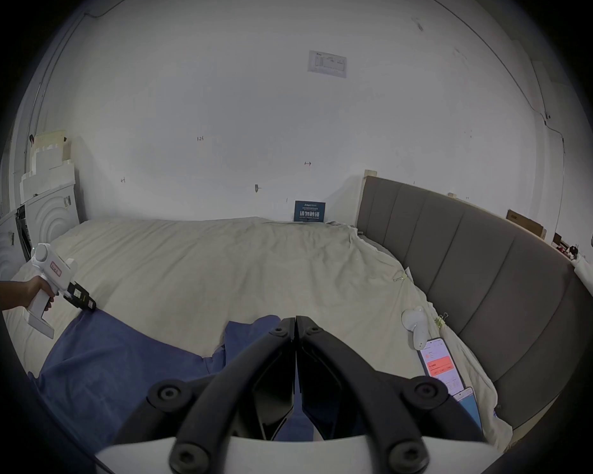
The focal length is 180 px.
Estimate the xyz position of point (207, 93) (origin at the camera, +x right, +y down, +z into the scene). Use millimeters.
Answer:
(-490, -786, 707)

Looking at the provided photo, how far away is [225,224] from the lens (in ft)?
2.848

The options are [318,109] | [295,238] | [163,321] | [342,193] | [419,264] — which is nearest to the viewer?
[163,321]

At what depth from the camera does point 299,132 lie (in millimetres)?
861

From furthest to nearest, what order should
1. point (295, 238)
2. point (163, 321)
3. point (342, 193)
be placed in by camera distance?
point (342, 193)
point (295, 238)
point (163, 321)

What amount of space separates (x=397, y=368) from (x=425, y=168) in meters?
1.239

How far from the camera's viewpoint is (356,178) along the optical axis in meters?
0.983

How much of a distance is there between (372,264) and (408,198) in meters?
0.262

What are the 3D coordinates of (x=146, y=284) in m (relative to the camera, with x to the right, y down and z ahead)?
(-0.430, 0.132, 0.390)

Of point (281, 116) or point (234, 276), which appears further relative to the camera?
point (281, 116)

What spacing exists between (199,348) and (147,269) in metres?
0.361

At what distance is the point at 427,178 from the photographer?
1.008 metres

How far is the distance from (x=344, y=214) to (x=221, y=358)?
0.978 metres

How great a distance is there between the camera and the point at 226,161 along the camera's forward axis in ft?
2.892

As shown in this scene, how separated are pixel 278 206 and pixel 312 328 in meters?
0.956

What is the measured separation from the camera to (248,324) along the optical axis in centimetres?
33.2

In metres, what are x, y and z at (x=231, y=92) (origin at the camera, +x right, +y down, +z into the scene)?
(-0.352, -0.777, 0.726)

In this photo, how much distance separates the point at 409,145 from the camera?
91.6 centimetres

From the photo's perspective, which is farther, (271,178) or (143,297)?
(271,178)

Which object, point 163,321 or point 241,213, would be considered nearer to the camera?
point 163,321

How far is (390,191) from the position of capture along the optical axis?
2.154 feet

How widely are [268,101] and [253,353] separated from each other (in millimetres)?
1052

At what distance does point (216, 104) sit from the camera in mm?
742
